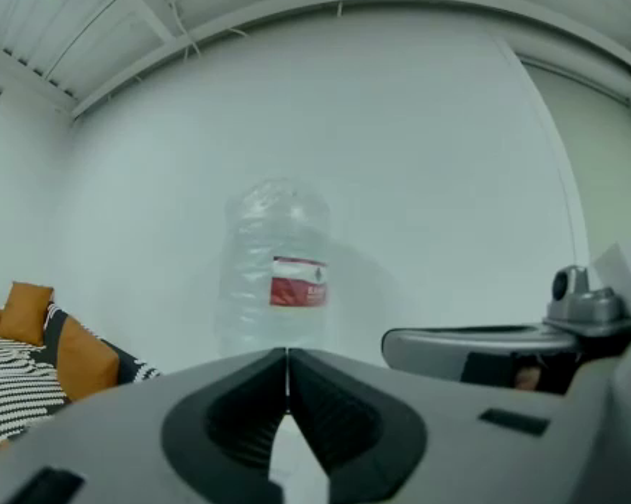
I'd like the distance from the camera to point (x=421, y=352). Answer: About 10.3 cm.
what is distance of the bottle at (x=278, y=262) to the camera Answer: About 44.5 cm.
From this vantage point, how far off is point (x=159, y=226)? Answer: About 89.0 cm.
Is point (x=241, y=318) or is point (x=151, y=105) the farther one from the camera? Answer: Point (x=151, y=105).
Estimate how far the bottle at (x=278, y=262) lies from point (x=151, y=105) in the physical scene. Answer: About 168.2 cm.
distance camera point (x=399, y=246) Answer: About 68.3 cm.
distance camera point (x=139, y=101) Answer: About 118.0 cm.
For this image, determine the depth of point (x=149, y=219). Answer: About 91.2 cm.
